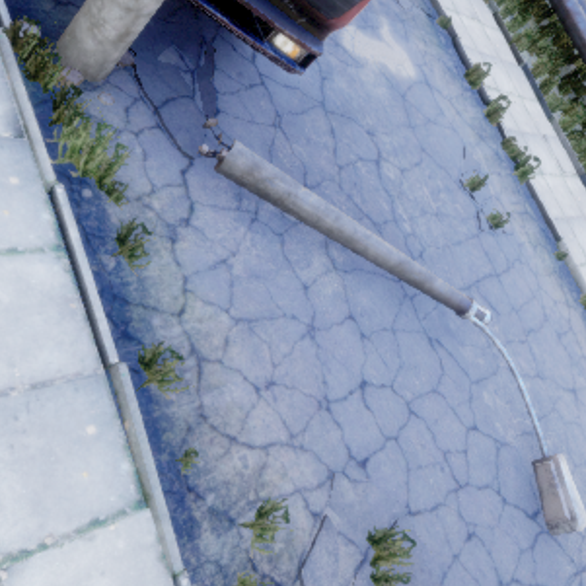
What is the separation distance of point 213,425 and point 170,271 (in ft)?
4.48

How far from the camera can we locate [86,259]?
4833 mm

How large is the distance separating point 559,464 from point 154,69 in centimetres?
636

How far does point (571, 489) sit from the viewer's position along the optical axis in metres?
7.17

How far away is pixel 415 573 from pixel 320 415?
165cm

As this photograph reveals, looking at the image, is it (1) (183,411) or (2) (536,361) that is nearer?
(1) (183,411)

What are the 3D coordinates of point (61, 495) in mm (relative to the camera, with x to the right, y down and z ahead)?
(-1471, 1297, 4165)

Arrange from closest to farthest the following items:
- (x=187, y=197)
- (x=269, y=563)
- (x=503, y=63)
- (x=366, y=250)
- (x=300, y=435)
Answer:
(x=269, y=563) → (x=300, y=435) → (x=187, y=197) → (x=366, y=250) → (x=503, y=63)

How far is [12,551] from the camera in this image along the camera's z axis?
12.7 feet

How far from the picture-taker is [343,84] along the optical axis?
8.65 meters

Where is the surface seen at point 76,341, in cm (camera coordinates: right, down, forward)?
(-155, 35, 467)

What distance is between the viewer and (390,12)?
10.7 metres

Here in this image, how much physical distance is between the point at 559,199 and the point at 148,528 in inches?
417

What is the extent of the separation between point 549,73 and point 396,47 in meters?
7.13

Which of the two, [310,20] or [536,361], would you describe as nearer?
[310,20]

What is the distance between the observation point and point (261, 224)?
6.40 meters

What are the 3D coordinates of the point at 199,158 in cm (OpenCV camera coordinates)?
(-90, -134, 625)

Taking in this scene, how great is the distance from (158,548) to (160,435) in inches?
31.4

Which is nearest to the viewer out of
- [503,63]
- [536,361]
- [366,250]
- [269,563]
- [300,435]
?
[269,563]

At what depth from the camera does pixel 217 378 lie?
5274mm

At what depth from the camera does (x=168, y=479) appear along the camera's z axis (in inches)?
183

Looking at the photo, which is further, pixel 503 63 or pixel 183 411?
pixel 503 63

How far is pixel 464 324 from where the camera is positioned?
26.1 ft
